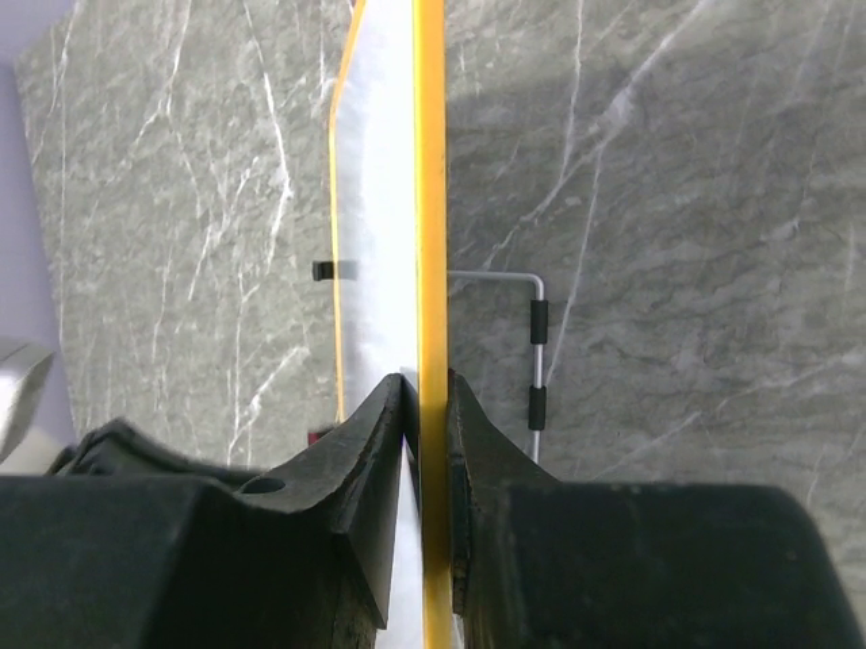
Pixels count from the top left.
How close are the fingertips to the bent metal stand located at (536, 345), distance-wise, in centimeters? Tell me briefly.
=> The distance from the fingertips to the bent metal stand located at (536, 345) is 18.5 centimeters.
